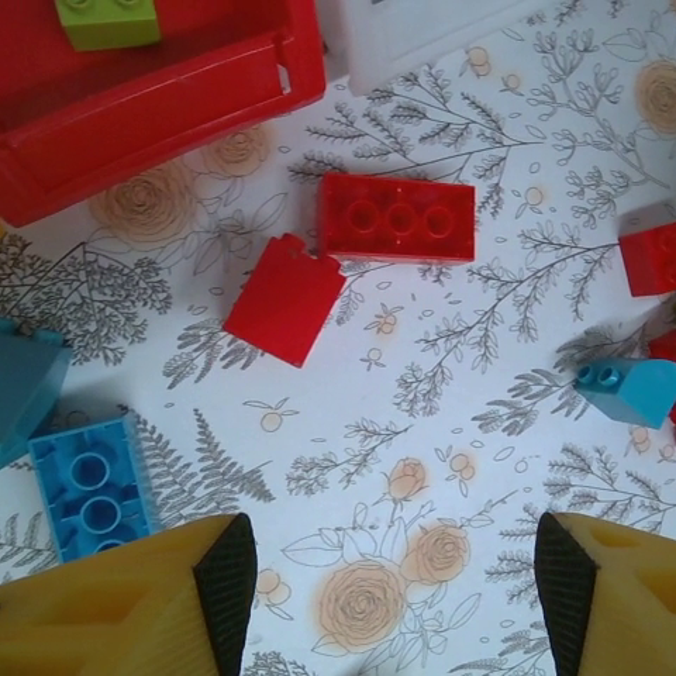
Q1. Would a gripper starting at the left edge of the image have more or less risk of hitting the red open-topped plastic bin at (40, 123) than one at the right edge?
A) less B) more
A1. B

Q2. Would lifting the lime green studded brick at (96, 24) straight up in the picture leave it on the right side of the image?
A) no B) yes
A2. A

